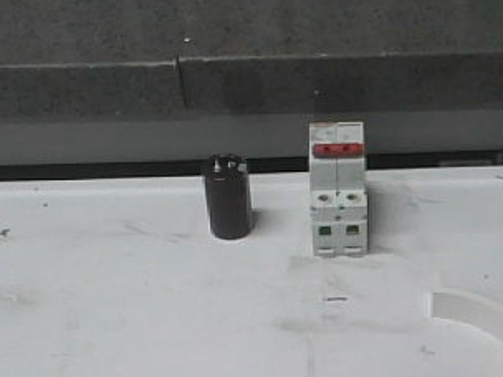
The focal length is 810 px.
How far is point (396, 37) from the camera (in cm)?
54.4
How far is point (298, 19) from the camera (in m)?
0.571
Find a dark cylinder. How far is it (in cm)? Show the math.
Location: (225, 177)
Opposite edges: (223, 154), (233, 239)
Span in pixels = √((233 − 223)² + (239 − 154)²) = 86 px
True span ≈ 5.8 cm
Depth = focal length × true span ÷ span in pixels = 810 × 5.8 ÷ 86 = 54.6 cm
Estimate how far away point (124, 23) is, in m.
0.575
